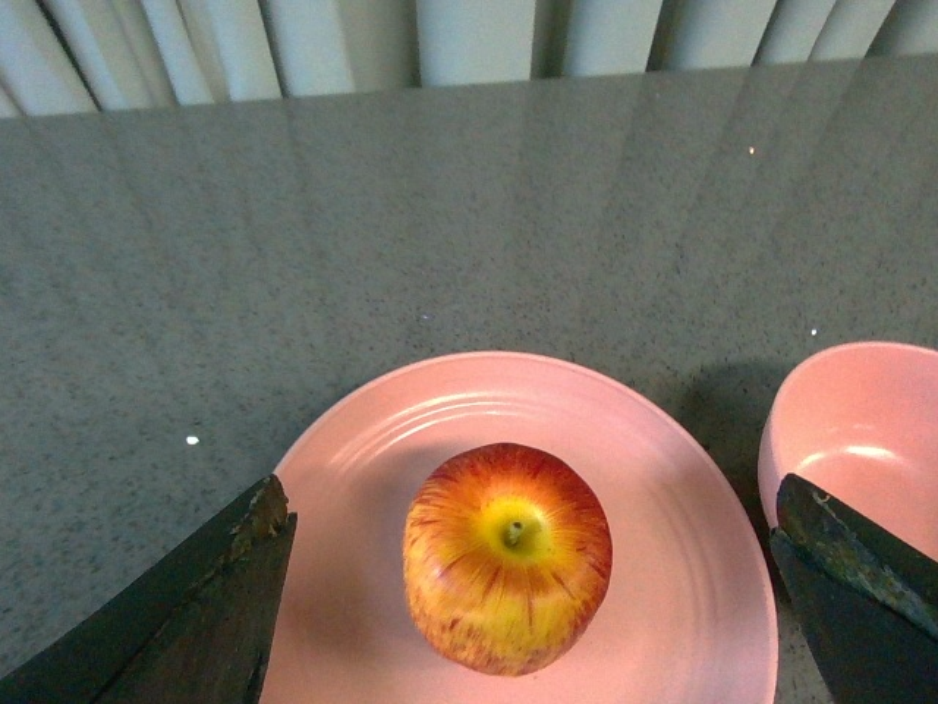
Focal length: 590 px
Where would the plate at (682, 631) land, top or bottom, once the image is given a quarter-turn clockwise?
bottom
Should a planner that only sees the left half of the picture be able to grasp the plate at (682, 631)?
no
